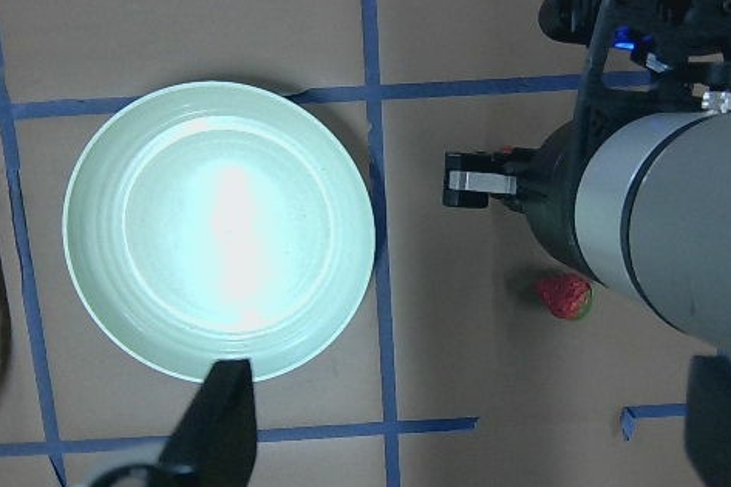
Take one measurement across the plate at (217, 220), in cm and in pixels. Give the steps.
True size ~ 19.6 cm
Opposite edges: (64, 231), (373, 231)
Size in the image = 373 - 64 = 309 px
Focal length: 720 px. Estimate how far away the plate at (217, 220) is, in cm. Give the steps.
Distance = focal length * true size / size in the image = 720 * 19.6 / 309 = 45.7 cm
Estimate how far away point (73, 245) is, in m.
0.462
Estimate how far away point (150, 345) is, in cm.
48.1
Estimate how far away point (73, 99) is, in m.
0.465
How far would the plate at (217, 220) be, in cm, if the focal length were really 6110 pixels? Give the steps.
Distance = focal length * true size / size in the image = 6110 * 19.6 / 309 = 387.6 cm
